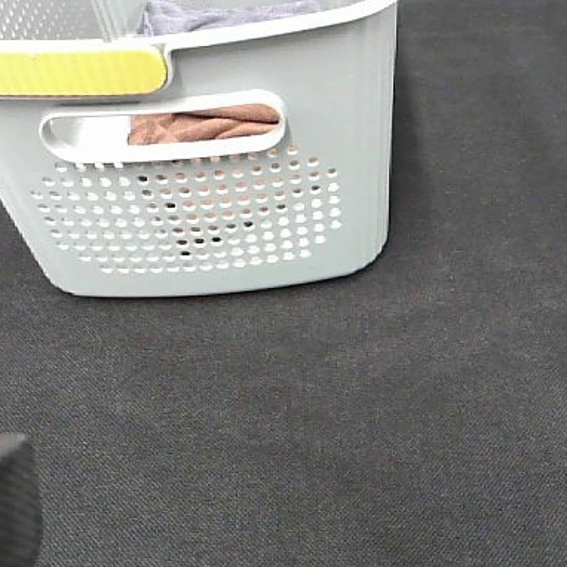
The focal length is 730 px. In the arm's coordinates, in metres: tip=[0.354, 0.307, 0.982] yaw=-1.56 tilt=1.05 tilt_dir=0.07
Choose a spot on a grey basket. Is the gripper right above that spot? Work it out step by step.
Grey basket: pixel (220, 210)
Going straight down, the gripper lands: below the image
Gap right in the image ≈ -0.077 m
Gap up in the image ≈ 0.251 m
Image right, in the arm's axes = (cos(yaw), sin(yaw)) = (cos(-1.56), sin(-1.56)) = (0.011, -1.000)
Image up, in the arm's axes = (-sin(yaw), cos(yaw)) = (1.000, 0.011)
Move = gap right × image right + gap up × image up = -0.077 × (0.011, -1.000) + 0.251 × (1.000, 0.011) = (0.250, 0.080) m
Target = tip + move = (0.354, 0.307) + (0.250, 0.080) = (0.604, 0.387) m
Distance to move = √(0.250² + 0.080²) = 0.262 m
Lined up (within 0.02 m)? 0.262 ≥ 0.02, so no
